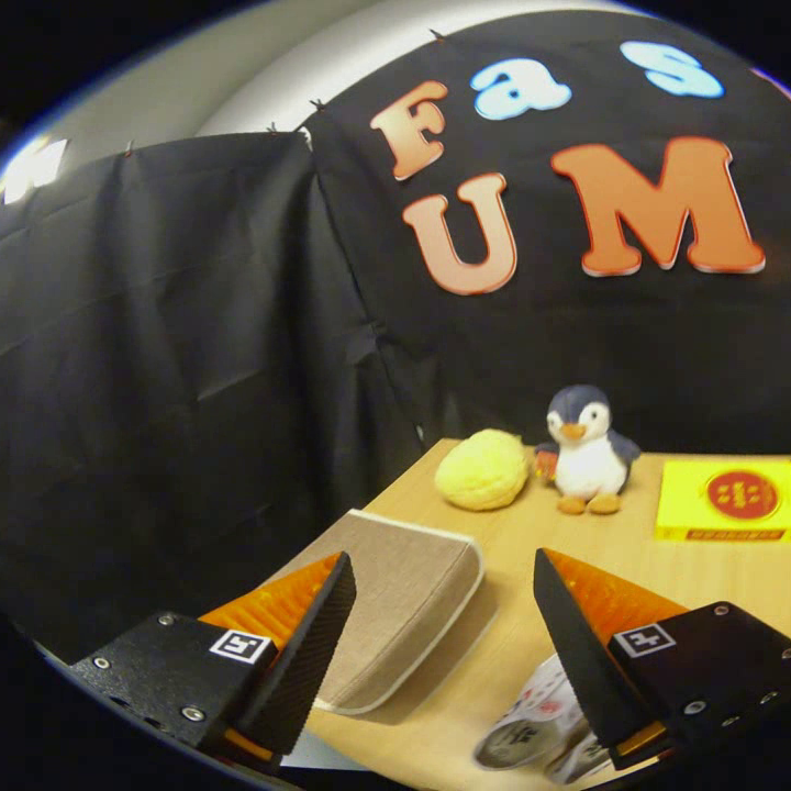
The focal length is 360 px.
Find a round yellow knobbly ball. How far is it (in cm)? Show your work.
Location: (481, 470)
Endpoints: (435, 470), (528, 470)
Size in the image = 528 - 435 = 93 px
True size ≈ 16.0 cm
Depth = focal length * true size / size in the image = 360 * 16.0 / 93 = 61.9 cm
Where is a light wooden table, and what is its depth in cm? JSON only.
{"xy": [714, 570], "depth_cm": 32.9}
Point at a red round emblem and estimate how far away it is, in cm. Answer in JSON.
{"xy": [734, 501], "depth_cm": 38.9}
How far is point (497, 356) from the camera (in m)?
0.882
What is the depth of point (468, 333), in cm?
90.7
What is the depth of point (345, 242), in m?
1.035
